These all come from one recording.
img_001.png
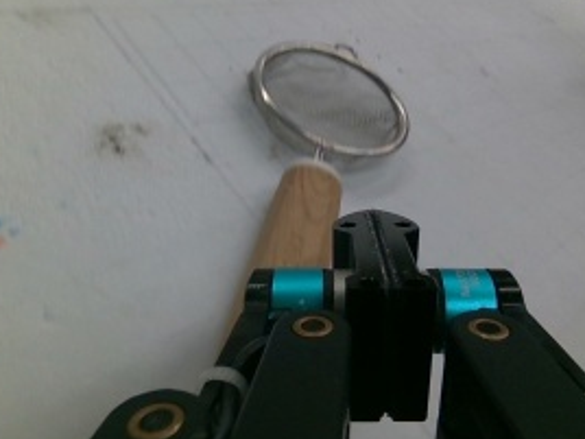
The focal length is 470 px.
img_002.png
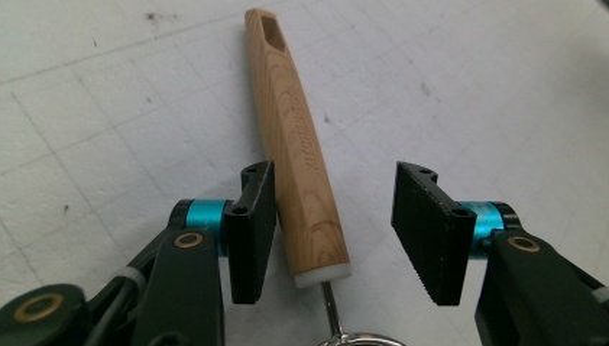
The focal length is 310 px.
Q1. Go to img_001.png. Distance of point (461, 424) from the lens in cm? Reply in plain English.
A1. The depth is 6.6 centimeters.

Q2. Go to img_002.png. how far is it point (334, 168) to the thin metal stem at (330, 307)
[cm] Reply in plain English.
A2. Straight line: 5.6 centimeters.

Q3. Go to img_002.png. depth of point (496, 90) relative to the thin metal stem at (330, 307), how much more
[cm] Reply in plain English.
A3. Point (496, 90) is 10.3 centimeters farther back.

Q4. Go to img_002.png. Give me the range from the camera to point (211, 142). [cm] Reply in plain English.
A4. Looks like 12.1 centimeters.

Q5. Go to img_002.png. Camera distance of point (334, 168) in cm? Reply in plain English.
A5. 13.7 centimeters or so.

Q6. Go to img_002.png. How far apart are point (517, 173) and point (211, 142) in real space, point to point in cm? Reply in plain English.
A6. Roughly 17.2 centimeters.

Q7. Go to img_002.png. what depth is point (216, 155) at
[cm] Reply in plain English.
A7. Approximately 11.9 centimeters.

